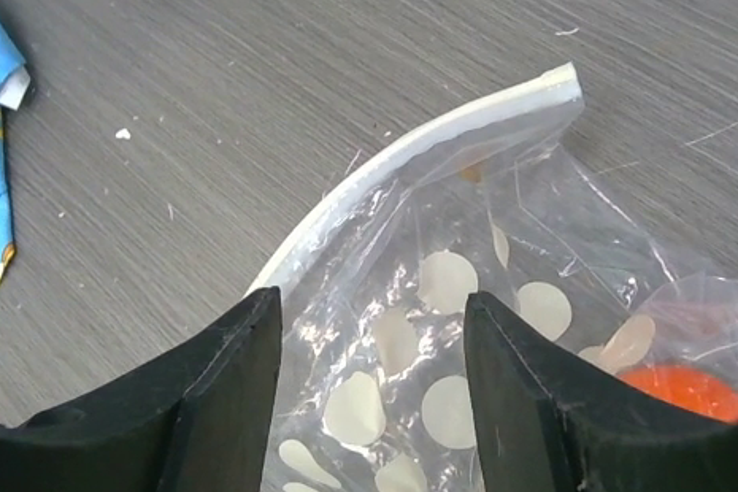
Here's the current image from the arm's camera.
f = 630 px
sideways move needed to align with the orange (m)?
right by 0.127
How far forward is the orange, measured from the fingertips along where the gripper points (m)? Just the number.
0.027
